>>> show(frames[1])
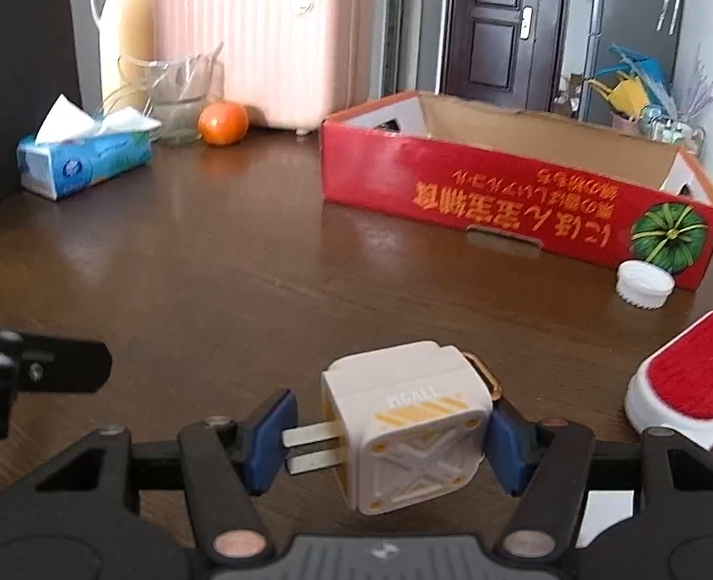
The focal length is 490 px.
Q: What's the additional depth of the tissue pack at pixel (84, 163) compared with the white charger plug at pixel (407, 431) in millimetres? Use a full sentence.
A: Subtracting the depth of the white charger plug at pixel (407, 431) from that of the tissue pack at pixel (84, 163) gives 325 millimeters.
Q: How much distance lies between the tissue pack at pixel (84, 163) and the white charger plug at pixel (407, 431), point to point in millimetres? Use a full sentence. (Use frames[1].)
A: A string stretched from the tissue pack at pixel (84, 163) to the white charger plug at pixel (407, 431) would measure 464 millimeters.
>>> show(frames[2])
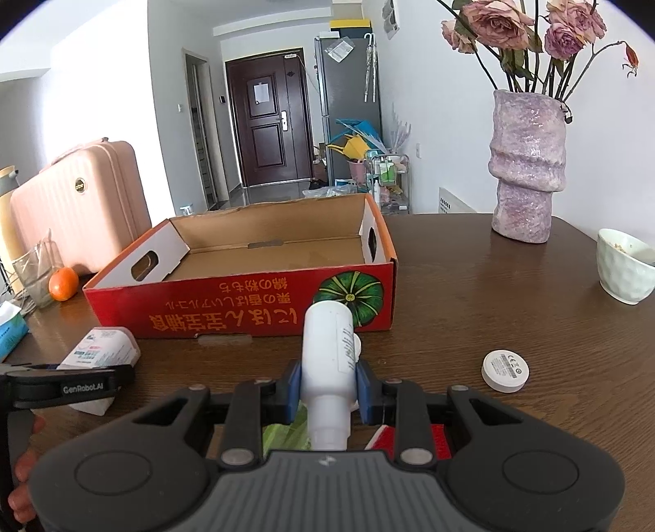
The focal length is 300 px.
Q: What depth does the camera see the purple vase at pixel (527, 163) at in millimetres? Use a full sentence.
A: The purple vase at pixel (527, 163) lies at roughly 341 millimeters from the camera.
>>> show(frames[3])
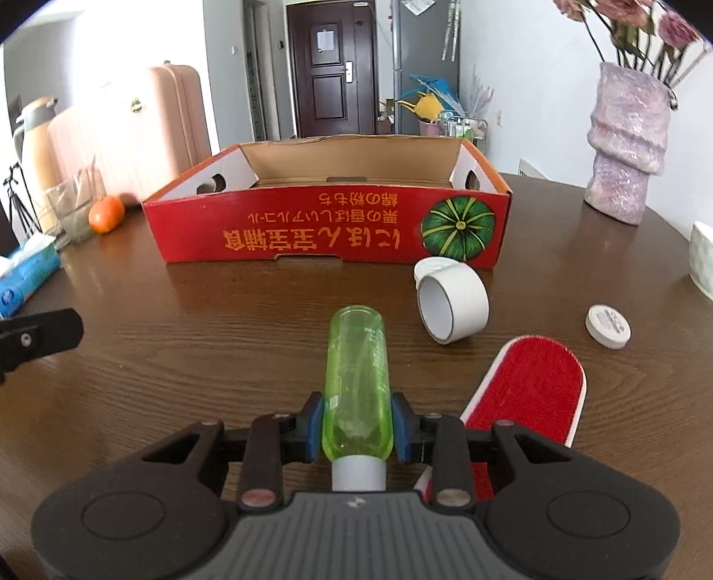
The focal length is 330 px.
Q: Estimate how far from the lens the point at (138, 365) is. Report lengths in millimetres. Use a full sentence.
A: The point at (138, 365) lies at roughly 197 millimeters from the camera.
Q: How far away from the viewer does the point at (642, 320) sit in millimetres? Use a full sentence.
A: Looking through the camera, the point at (642, 320) is about 210 millimeters away.
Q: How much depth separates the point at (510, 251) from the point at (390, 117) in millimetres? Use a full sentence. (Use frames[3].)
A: Measured from the camera, the point at (390, 117) sits behind the point at (510, 251) by 2867 millimeters.
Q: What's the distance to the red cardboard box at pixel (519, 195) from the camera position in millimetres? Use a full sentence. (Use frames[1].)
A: From where the picture was taken, the red cardboard box at pixel (519, 195) is about 341 millimeters away.
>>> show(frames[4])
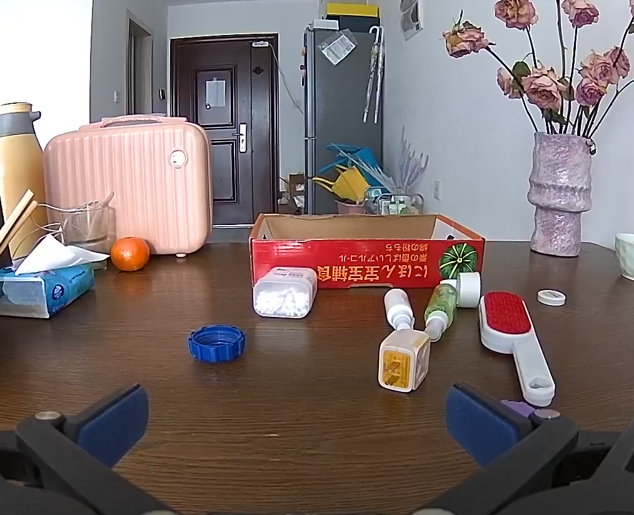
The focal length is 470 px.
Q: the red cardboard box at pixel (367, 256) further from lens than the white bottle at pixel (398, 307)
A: yes
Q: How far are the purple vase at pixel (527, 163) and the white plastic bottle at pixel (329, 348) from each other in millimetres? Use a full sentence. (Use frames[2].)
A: Taking depth into account, the purple vase at pixel (527, 163) and the white plastic bottle at pixel (329, 348) are 412 millimeters apart.
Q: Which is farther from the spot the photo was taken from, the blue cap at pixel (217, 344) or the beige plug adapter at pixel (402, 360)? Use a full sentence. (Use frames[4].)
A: Between the blue cap at pixel (217, 344) and the beige plug adapter at pixel (402, 360), the greater distance from the camera belongs to the blue cap.
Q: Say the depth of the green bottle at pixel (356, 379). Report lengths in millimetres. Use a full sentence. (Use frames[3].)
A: The green bottle at pixel (356, 379) sits 133 millimeters from the camera.
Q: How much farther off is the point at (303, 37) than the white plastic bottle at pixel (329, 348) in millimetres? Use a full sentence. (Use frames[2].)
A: The distance from the camera to the point at (303, 37) exceeds that to the white plastic bottle at pixel (329, 348) by 3036 millimeters.
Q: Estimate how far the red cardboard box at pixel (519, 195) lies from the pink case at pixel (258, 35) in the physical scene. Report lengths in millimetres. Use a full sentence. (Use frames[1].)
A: The segment joining the pink case at pixel (258, 35) and the red cardboard box at pixel (519, 195) has a length of 411 millimeters.
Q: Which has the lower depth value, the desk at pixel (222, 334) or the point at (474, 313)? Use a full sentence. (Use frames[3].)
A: Measured from the camera, the closer of the desk at pixel (222, 334) and the point at (474, 313) is the point at (474, 313).
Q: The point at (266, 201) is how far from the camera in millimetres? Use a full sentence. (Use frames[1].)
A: The camera's distance to the point at (266, 201) comes out to 423 millimeters.
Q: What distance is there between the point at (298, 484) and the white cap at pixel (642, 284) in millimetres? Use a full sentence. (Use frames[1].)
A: A string stretched from the point at (298, 484) to the white cap at pixel (642, 284) would measure 250 millimeters.
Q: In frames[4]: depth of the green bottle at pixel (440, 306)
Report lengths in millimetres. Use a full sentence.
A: Relative to the camera, the green bottle at pixel (440, 306) sits at a depth of 495 millimeters.
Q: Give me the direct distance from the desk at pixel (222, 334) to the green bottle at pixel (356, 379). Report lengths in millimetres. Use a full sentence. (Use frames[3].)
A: Going straight from the desk at pixel (222, 334) to the green bottle at pixel (356, 379) covers 126 millimeters.
